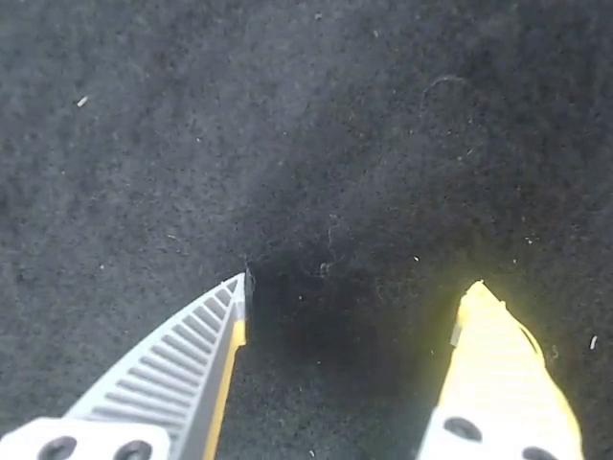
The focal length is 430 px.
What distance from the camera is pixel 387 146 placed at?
119 millimetres

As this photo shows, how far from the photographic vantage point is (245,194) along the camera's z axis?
0.396ft

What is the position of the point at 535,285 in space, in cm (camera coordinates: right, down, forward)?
(7.2, 1.8, 13.1)

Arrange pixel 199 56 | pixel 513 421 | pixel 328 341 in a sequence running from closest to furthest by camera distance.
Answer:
pixel 513 421
pixel 199 56
pixel 328 341

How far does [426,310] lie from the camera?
13.1 centimetres

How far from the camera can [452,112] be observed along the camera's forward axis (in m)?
0.12

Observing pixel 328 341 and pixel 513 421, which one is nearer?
pixel 513 421

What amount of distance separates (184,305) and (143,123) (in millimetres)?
53

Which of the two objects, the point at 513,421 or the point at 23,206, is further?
the point at 23,206

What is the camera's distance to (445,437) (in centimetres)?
7.1

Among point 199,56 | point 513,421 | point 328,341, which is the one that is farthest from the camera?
point 328,341

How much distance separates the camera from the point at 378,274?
0.13m

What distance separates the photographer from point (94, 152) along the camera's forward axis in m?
0.12

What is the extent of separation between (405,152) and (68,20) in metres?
0.09

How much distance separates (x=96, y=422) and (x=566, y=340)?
13.3 cm

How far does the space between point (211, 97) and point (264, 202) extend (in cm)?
3.1

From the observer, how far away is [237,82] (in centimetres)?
11.4

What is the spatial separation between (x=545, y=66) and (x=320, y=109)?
0.06 m

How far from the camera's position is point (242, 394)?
0.14 metres

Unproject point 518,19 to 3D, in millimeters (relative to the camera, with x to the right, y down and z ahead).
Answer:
(58, -53, 113)

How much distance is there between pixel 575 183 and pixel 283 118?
0.276 feet

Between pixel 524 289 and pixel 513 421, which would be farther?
pixel 524 289

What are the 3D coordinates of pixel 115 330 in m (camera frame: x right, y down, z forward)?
(-0.053, 0.031, 0.129)
